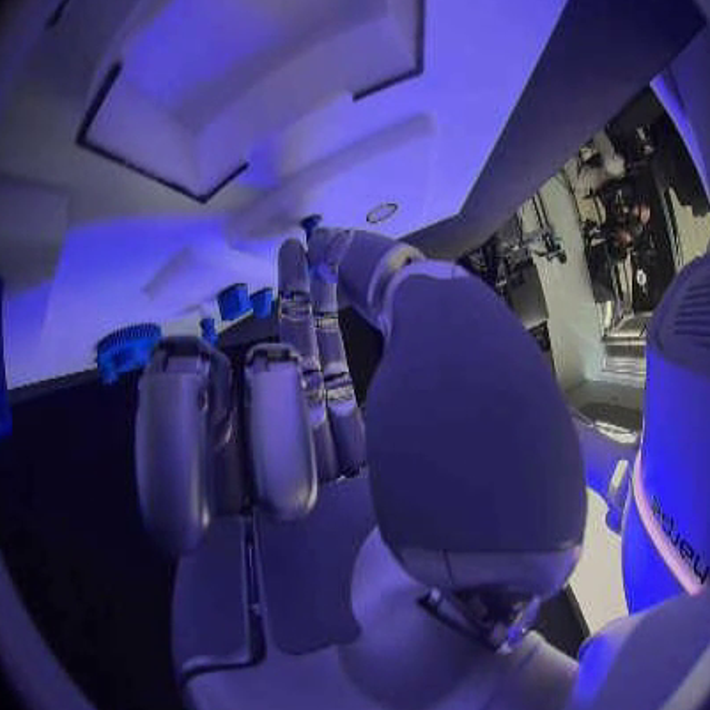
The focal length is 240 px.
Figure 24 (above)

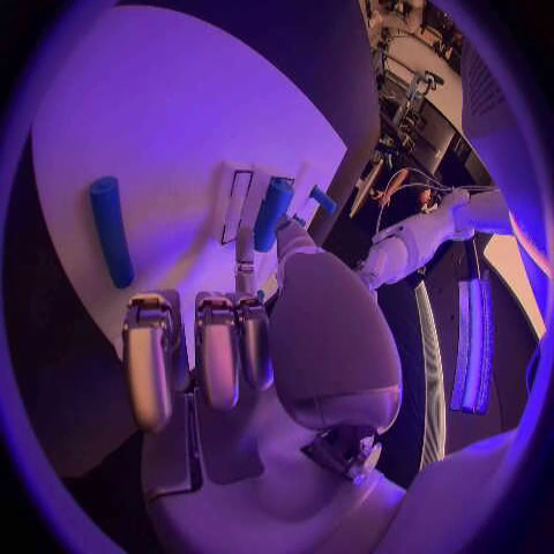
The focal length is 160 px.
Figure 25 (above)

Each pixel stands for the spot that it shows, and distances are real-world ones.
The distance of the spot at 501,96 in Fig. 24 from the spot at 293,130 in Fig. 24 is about 9.9 centimeters.
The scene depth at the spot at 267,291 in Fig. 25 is 40.0 centimeters.
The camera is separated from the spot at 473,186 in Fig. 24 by 17.3 centimeters.
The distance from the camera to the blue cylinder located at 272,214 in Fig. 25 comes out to 13.8 centimeters.
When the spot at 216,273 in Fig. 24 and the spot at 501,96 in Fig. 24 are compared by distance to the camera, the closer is the spot at 501,96 in Fig. 24.
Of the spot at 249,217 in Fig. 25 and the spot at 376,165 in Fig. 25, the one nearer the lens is the spot at 249,217 in Fig. 25.
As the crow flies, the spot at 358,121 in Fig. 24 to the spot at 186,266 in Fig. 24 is 11.4 centimeters.
